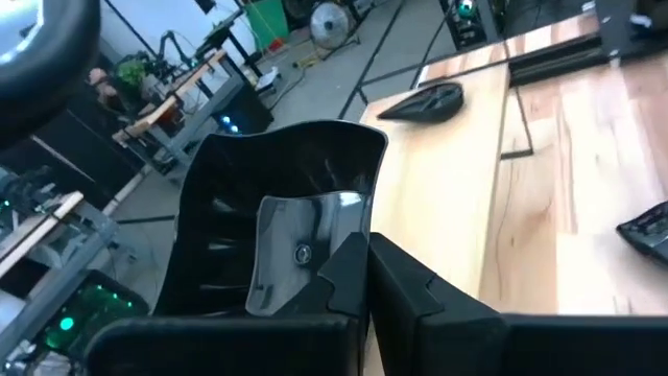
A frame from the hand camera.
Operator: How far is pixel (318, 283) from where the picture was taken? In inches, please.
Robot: I'd say 2.8in.
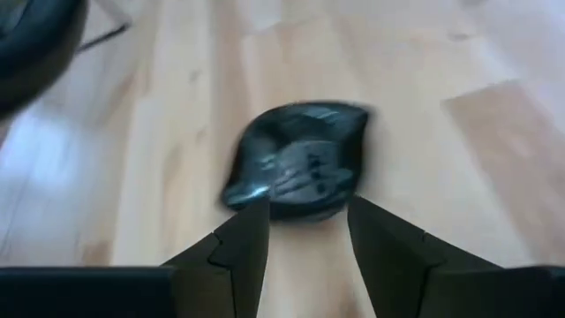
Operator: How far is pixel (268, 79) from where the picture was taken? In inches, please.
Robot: I'd say 10.1in.
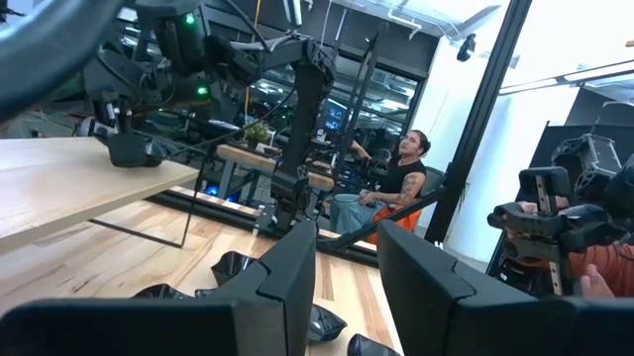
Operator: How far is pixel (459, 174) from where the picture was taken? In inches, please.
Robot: I'd say 29.5in.
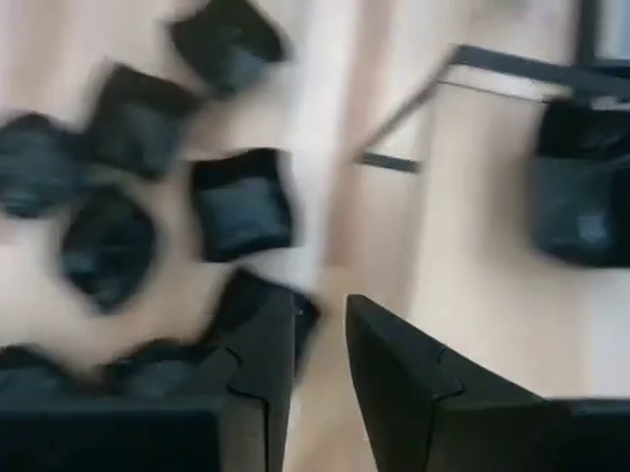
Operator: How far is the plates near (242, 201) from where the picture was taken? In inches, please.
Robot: I'd say 13.5in.
